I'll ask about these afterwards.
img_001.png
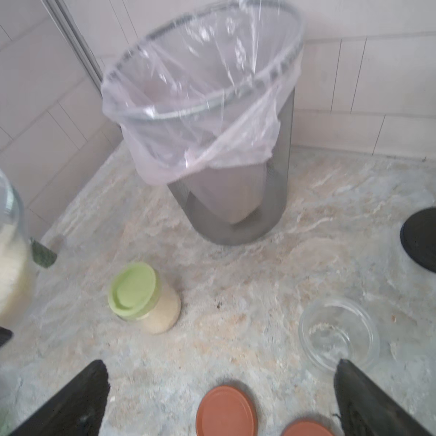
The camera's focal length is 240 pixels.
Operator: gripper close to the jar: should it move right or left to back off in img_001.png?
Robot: Right
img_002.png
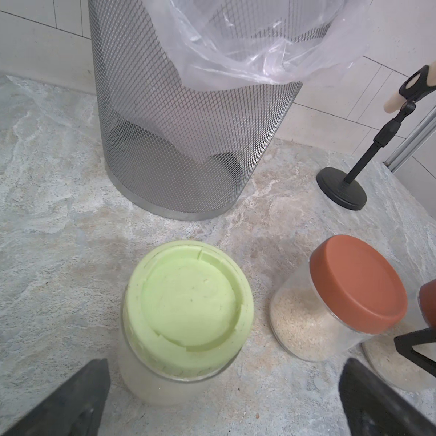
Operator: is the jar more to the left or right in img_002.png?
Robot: Right
